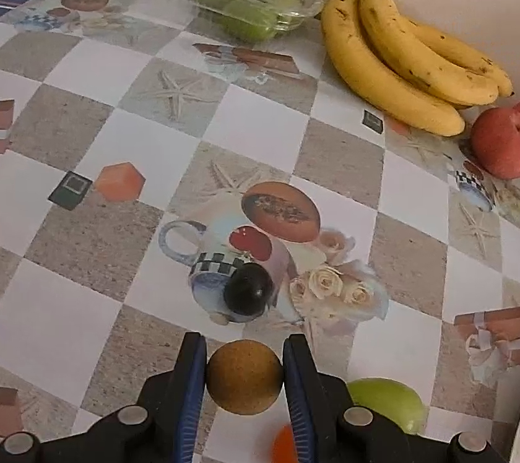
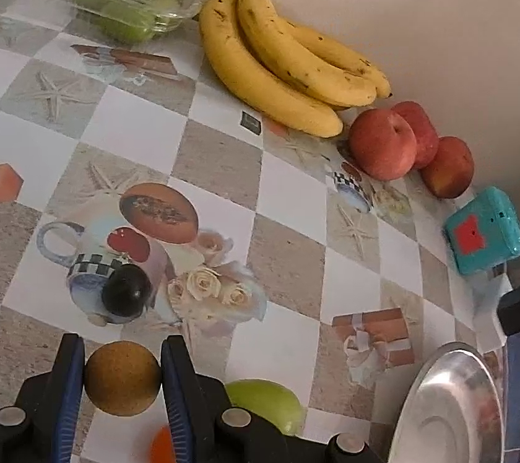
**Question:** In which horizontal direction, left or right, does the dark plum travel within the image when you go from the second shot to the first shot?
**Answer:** Right

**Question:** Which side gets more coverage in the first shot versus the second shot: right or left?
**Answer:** Left

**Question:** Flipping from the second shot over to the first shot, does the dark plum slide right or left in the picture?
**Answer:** Right

